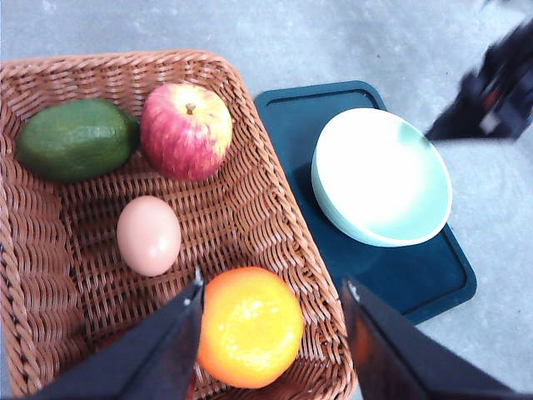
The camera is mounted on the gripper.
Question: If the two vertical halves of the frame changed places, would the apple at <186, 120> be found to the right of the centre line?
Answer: Yes

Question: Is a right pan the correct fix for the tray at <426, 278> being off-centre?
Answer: Yes

